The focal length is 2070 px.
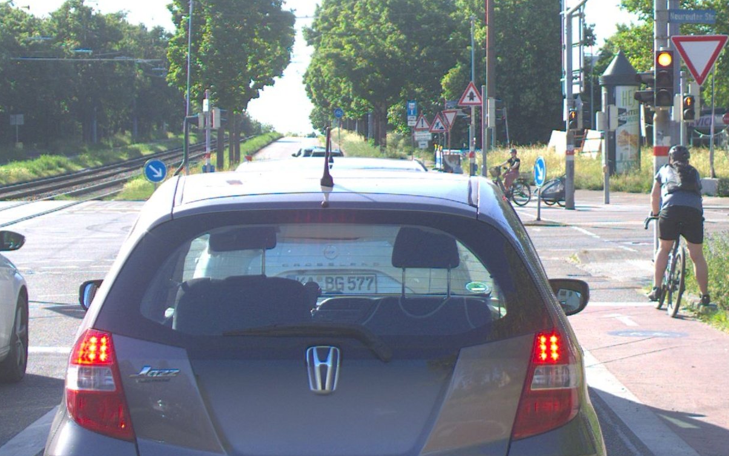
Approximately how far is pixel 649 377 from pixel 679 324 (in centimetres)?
461

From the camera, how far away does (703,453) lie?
37.0 ft

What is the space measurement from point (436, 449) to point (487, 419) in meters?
0.21

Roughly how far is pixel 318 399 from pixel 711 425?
7.16m

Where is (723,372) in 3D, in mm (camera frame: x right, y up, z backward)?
(2697, -1077, -15550)

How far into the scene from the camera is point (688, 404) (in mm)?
13633

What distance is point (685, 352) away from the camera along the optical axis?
1713 cm

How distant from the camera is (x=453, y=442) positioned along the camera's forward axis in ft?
18.8

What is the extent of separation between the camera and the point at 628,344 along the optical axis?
17708mm

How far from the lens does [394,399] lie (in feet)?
18.9

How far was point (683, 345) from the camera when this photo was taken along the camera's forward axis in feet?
58.3

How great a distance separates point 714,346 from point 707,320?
289cm

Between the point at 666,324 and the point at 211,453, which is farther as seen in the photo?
the point at 666,324

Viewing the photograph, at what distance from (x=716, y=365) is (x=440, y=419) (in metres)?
10.6

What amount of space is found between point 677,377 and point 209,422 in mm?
9813

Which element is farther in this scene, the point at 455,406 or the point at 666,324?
the point at 666,324

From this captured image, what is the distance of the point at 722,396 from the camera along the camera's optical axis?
13920 millimetres

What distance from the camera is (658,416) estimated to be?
12.9 meters

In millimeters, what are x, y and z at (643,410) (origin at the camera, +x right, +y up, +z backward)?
(1778, -1157, -13197)

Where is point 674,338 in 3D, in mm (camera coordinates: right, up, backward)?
(2753, -979, -18383)
